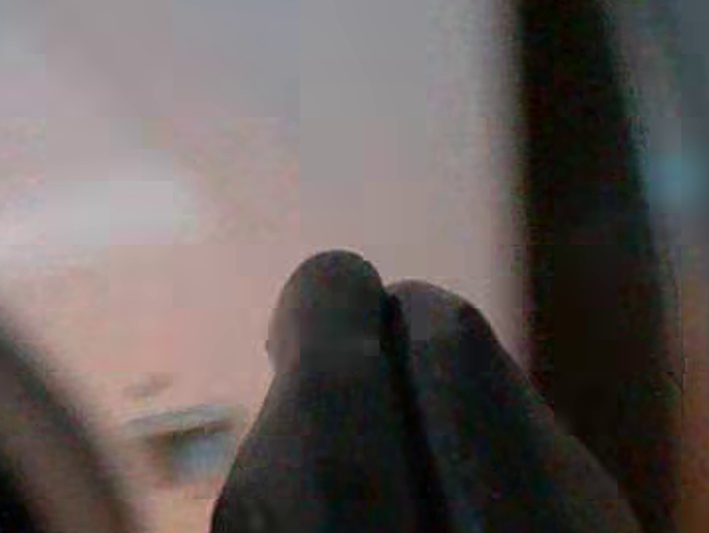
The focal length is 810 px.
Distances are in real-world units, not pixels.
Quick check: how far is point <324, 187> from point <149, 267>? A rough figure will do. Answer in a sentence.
The straight-line distance between point <324, 187> and point <149, 267> is 4 cm.
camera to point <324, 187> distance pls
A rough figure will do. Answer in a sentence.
Relative to the camera, point <324, 187> sits at a depth of 14 cm.
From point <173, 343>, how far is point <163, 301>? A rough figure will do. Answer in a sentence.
In the real scene, point <173, 343> and point <163, 301> are separated by 1 cm, point to point.
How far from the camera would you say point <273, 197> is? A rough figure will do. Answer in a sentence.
The picture puts point <273, 197> at a depth of 14 cm.
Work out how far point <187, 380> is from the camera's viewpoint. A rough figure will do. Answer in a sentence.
In this image, the depth of point <187, 380> is roughly 17 cm.
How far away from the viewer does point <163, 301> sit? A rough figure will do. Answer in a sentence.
The distance from the camera to point <163, 301> is 16 cm.
